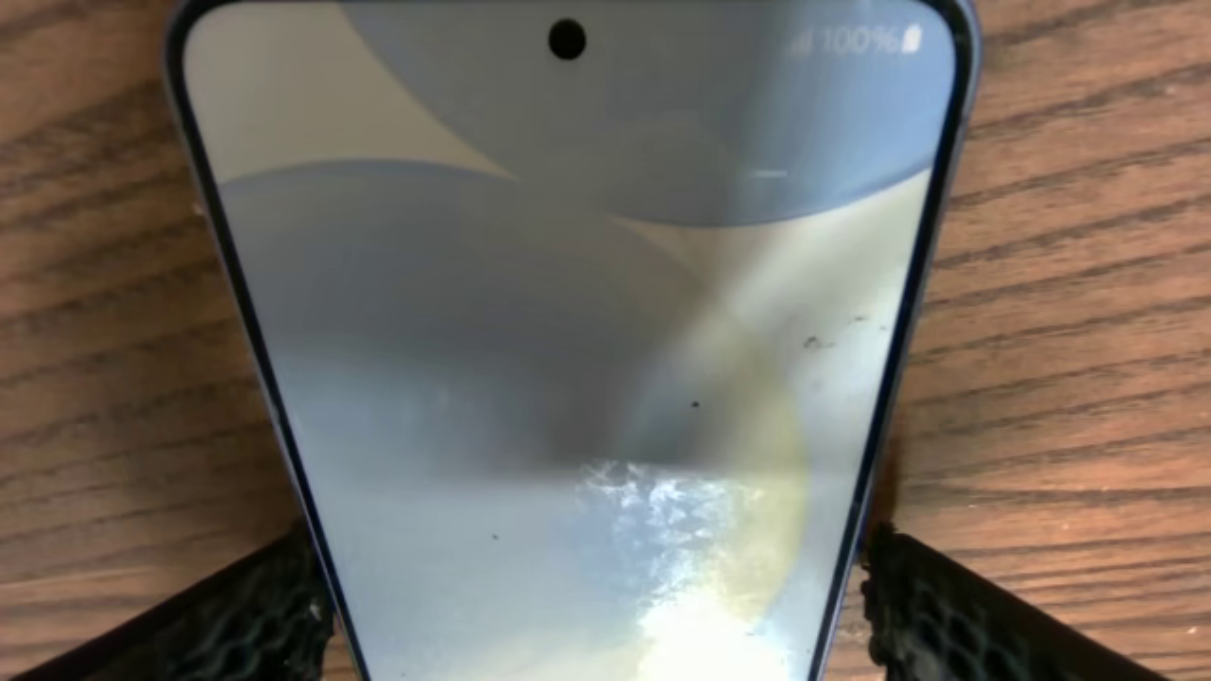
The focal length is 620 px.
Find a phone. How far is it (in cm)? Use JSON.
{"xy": [574, 207], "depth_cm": 6.5}
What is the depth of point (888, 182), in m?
0.066
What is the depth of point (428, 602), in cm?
9.3
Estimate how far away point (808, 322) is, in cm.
7.3
